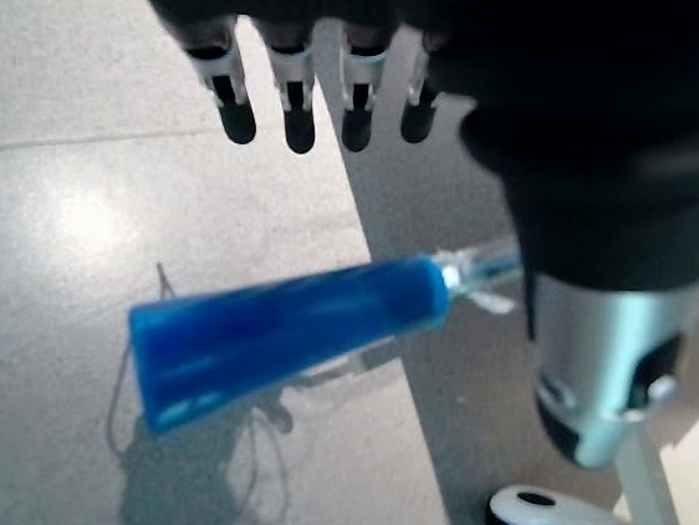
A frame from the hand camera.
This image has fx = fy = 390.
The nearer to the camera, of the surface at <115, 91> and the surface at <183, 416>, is the surface at <183, 416>.
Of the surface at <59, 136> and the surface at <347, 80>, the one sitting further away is the surface at <59, 136>.
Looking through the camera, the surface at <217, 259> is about 411 millimetres away.
